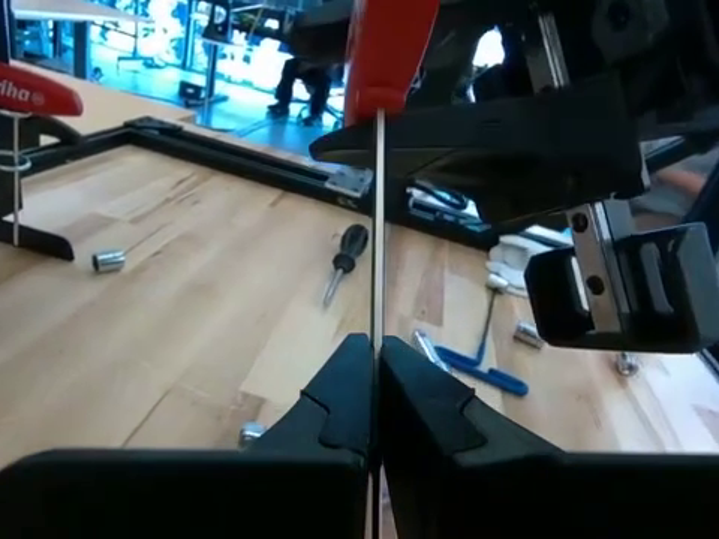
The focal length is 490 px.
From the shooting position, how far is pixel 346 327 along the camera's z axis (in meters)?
0.399

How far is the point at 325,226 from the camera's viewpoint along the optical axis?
0.574 metres

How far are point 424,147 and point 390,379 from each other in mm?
70

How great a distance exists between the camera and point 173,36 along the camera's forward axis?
164.02 inches

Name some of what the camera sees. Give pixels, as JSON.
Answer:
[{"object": "thin metal shaft", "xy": [376, 238]}]

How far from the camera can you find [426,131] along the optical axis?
5.09 inches

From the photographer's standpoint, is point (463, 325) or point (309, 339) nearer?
point (309, 339)

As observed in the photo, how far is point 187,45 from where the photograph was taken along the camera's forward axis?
165.02 inches

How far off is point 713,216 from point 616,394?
28.4 cm

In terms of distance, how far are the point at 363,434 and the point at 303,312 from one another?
341 millimetres

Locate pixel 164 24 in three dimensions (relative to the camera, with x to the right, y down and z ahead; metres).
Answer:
(-1.713, -2.144, 4.125)

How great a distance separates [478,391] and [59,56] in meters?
4.460

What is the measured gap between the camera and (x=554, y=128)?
138 millimetres

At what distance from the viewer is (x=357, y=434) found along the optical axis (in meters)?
0.063

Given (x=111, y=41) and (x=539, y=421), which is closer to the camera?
(x=539, y=421)

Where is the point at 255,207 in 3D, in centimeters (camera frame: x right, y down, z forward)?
(-12.4, -7.3, 56.9)

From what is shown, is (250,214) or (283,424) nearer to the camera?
(283,424)

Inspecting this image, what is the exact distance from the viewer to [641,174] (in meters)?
0.137
